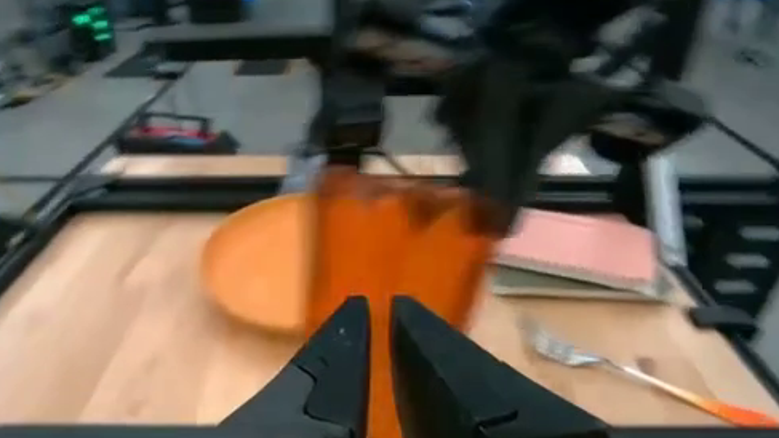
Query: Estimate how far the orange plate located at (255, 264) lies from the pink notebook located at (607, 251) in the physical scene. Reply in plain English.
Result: As the crow flies, the pink notebook located at (607, 251) to the orange plate located at (255, 264) is 38.4 cm.
